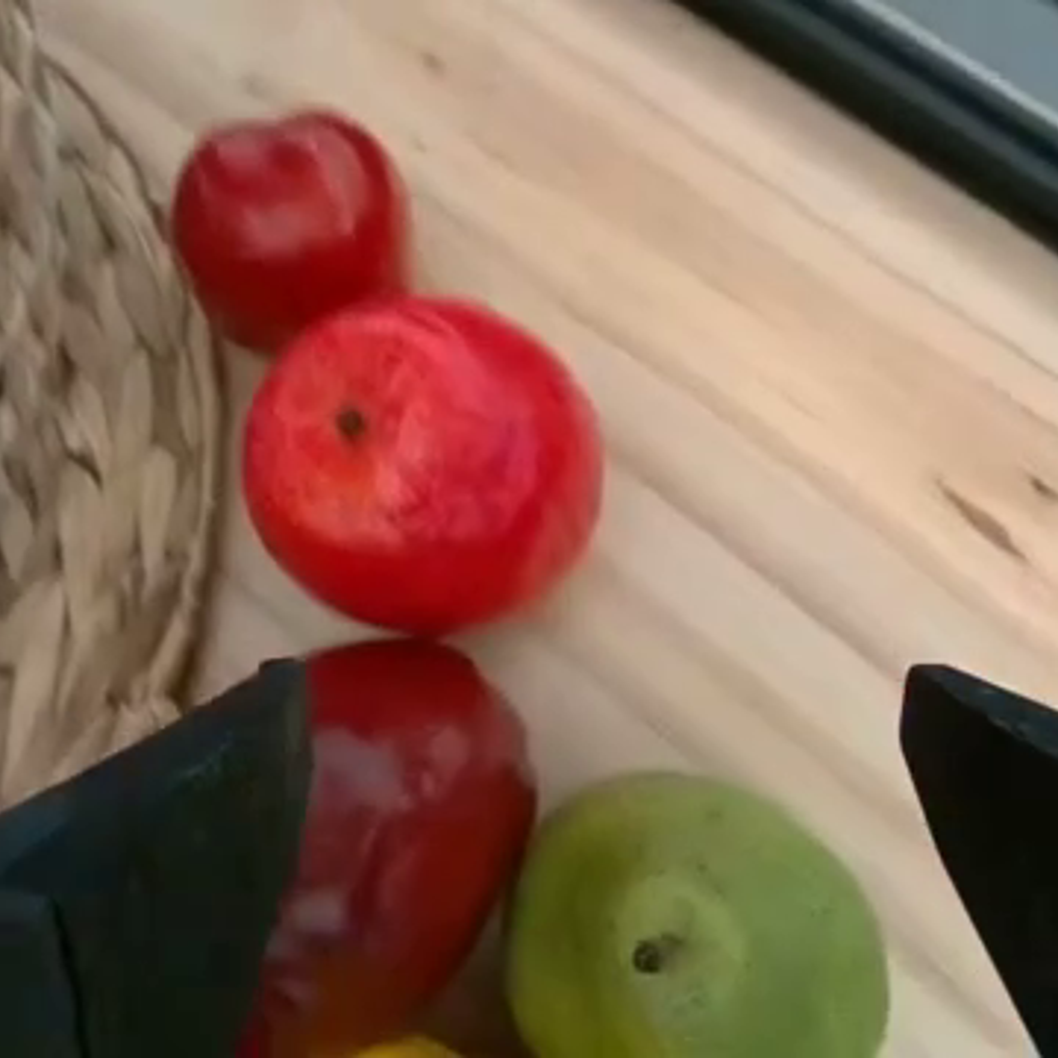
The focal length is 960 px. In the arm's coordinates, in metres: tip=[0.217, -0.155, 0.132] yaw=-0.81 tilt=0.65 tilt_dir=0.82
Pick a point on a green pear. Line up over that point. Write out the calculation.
Green pear: pixel (695, 927)
Spot straight below the gripper: (600, 762)
Gap right in the picture ≈ 0.013 m
Gap up in the picture ≈ -0.032 m
Picture right, in the arm's axes = (cos(yaw), sin(yaw)) = (cos(-0.81), sin(-0.81)) = (0.689, -0.724)
Picture up, in the arm's axes = (-sin(yaw), cos(yaw)) = (0.724, 0.689)
Move = gap right × picture right + gap up × picture up = 0.013 × (0.689, -0.724) + (-0.032) × (0.724, 0.689) = (-0.014, -0.031) m
Goal = tip + move = (0.217, -0.155) + (-0.014, -0.031) = (0.203, -0.186) m
Length of the move = √((-0.014)² + (-0.031)²) = 0.034 m
Lined up already (within 0.02 m)? 0.034 ≥ 0.02, so no
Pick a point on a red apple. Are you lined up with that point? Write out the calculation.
Red apple: pixel (418, 459)
Spot straight below the gripper: (600, 762)
Gap right in the picture ≈ -0.037 m
Gap up in the picture ≈ 0.055 m
Picture right, in the arm's axes = (cos(yaw), sin(yaw)) = (cos(-0.81), sin(-0.81)) = (0.689, -0.724)
Picture up, in the arm's axes = (-sin(yaw), cos(yaw)) = (0.724, 0.689)
Move = gap right × picture right + gap up × picture up = -0.037 × (0.689, -0.724) + 0.055 × (0.724, 0.689) = (0.014, 0.065) m
Goal = tip + move = (0.217, -0.155) + (0.014, 0.065) = (0.231, -0.090) m
Length of the move = √(0.014² + 0.065²) = 0.066 m
Lined up (within 0.02 m)? 0.066 ≥ 0.02, so no
